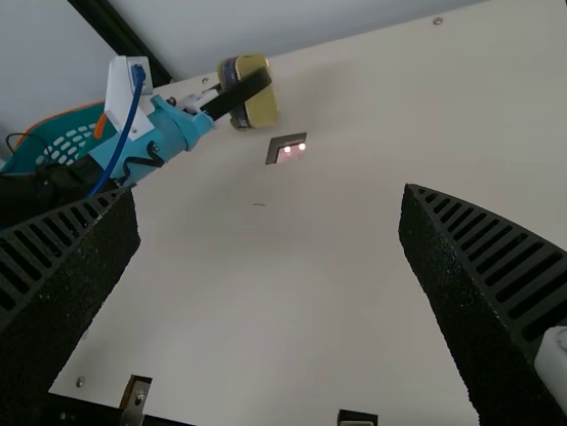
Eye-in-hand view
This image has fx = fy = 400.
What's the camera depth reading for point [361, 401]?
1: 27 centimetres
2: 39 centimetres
2
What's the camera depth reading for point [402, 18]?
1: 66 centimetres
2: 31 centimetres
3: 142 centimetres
1
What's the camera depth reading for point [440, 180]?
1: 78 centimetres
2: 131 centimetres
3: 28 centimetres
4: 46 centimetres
4
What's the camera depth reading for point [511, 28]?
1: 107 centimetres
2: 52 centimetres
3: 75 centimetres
2
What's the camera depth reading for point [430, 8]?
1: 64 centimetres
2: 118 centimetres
1
